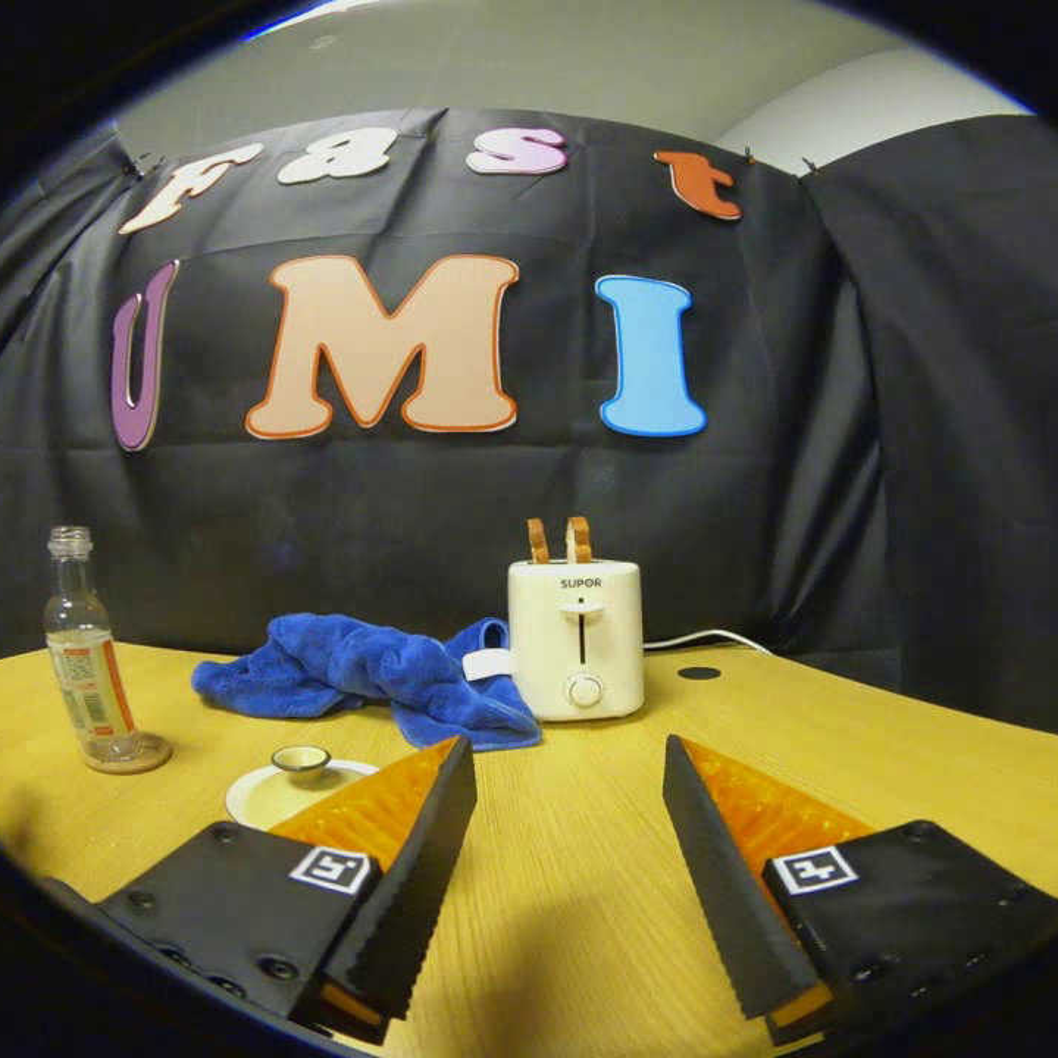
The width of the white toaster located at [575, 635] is 12.8 centimeters.
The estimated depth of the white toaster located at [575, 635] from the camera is 43.5 centimeters.
